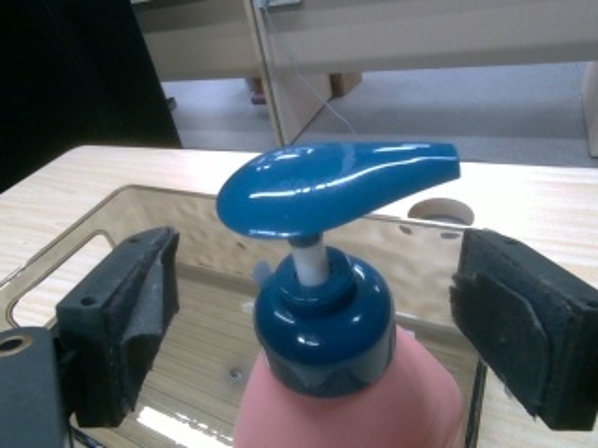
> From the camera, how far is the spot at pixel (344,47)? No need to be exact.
154 centimetres
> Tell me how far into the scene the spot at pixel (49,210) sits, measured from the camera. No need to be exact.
46 centimetres
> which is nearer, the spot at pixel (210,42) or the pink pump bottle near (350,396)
the pink pump bottle near (350,396)
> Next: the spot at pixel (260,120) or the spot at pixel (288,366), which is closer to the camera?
the spot at pixel (288,366)
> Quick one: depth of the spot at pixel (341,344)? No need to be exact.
10 centimetres
